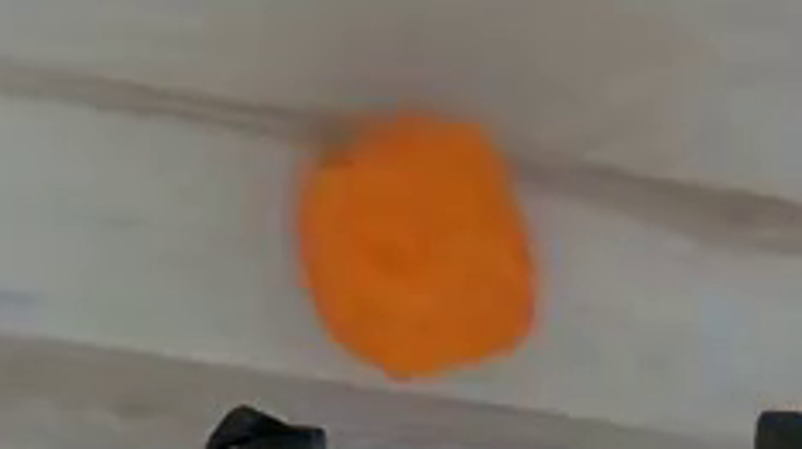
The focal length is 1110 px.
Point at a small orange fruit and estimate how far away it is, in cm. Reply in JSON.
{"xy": [416, 245], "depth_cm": 17.0}
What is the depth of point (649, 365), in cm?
21.0
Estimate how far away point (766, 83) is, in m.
0.196
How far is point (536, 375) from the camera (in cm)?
20.9
